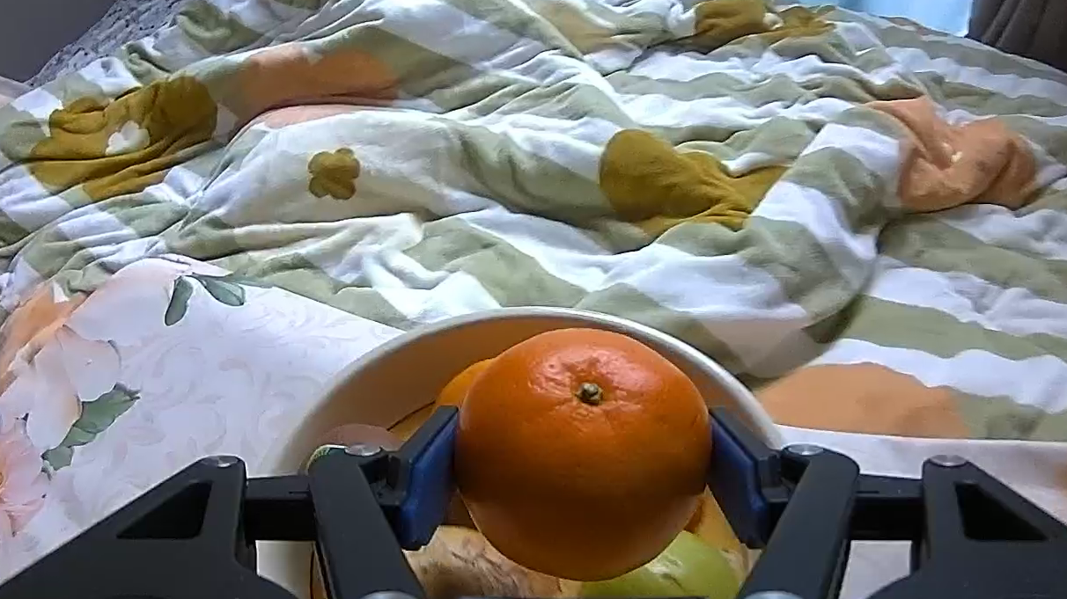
With y measured upward from the image's bottom edge, is the y of the orange @ x=581, y=435 greater than the y of the green fruit @ x=689, y=566?

yes

Does the orange @ x=581, y=435 miss out on being the more distant of it and the green fruit @ x=689, y=566 from the lens?

yes

